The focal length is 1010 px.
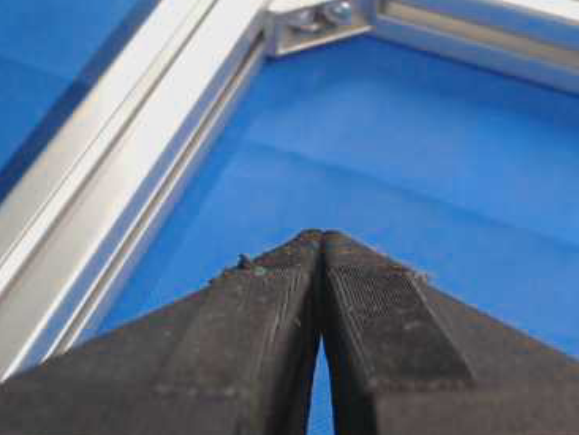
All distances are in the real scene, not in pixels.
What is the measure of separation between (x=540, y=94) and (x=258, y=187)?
0.10 meters

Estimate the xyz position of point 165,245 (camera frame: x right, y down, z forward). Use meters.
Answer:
(-0.035, 0.008, 0.284)

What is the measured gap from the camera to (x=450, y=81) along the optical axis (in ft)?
1.11

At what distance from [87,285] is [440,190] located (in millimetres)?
112

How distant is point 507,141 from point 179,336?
0.797 ft

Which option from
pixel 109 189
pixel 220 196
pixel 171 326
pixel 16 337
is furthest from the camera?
pixel 220 196

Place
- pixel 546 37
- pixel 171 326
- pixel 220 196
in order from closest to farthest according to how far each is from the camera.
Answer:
1. pixel 171 326
2. pixel 220 196
3. pixel 546 37

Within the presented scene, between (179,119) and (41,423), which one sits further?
(179,119)

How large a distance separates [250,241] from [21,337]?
0.255 ft

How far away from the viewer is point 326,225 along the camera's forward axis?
0.29 m

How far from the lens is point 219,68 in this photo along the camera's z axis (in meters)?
0.30

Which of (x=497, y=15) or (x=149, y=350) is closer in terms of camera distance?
(x=149, y=350)

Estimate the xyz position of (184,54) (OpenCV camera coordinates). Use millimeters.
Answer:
(-32, -49, 304)

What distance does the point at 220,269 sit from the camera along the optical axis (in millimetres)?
279

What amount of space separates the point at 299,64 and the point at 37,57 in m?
0.09

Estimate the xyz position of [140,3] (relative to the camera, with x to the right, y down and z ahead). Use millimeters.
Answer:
(-53, -76, 358)

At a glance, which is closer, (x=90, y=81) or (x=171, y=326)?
(x=171, y=326)

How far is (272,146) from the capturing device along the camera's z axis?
0.31m

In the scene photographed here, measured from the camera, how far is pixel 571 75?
33.0 cm

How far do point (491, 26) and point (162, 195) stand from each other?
0.13m

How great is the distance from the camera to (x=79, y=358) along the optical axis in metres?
0.09

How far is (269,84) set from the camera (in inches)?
13.11

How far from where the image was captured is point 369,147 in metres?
0.32
